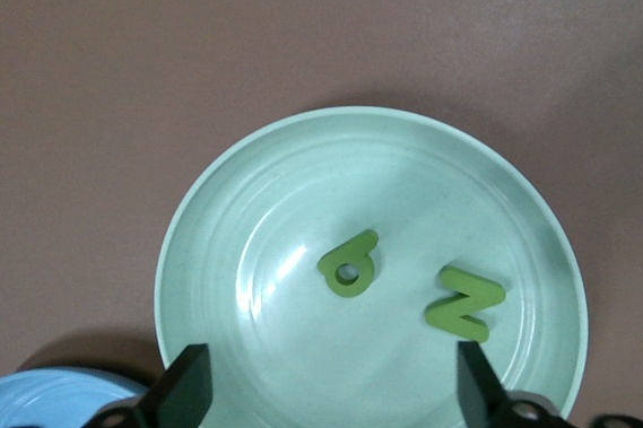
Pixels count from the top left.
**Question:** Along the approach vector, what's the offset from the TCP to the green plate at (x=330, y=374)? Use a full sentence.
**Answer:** Counting only the direction the gripper points, the green plate at (x=330, y=374) is ahead of the jaw tips by 2.3 inches.

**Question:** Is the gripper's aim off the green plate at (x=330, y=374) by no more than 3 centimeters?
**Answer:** no

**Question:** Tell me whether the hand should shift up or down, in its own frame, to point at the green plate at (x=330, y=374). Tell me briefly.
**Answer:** Shift down.

